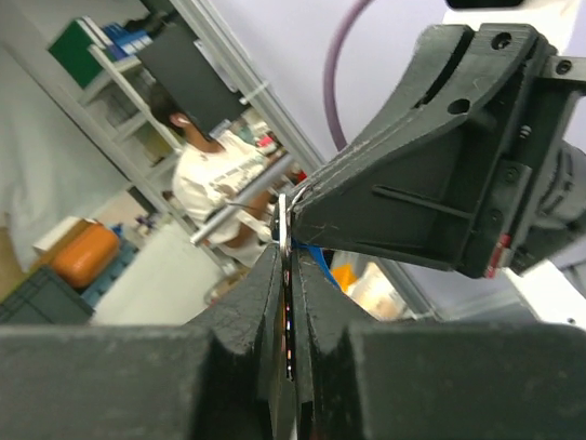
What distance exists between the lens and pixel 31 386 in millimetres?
32

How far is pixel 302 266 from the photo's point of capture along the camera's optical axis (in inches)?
4.84

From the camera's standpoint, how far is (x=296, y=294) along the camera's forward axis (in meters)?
0.11

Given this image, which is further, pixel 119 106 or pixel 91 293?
pixel 119 106

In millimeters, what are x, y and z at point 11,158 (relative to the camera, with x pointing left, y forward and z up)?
(1511, 2261, 331)

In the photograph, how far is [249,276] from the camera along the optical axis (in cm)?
11.3

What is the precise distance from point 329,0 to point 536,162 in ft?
1.53

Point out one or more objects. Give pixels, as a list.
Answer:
- keyring (282, 220)

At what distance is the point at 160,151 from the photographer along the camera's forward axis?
288.7 cm

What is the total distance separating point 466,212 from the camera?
0.560 ft

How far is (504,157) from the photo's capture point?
17.0 centimetres

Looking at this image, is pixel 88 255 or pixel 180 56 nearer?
pixel 180 56

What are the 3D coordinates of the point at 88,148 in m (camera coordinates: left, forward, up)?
(1.297, 2.674, 0.453)

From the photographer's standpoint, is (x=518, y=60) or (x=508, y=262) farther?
(x=508, y=262)

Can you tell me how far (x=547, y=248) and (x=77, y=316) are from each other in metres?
2.19

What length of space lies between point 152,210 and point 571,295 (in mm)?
2905

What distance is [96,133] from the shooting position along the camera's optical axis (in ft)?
8.70

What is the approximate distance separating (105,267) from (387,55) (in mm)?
2207
